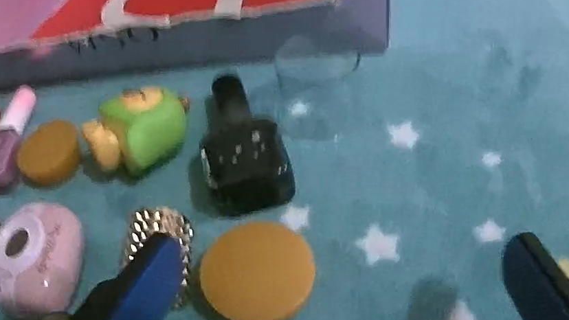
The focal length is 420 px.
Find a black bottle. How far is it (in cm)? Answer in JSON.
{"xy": [244, 159], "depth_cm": 15.8}
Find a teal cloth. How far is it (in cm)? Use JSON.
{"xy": [562, 116], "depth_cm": 19.5}
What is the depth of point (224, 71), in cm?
23.4
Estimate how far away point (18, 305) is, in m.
0.11
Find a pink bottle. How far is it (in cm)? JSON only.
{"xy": [35, 259], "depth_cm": 11.8}
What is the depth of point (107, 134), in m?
0.16
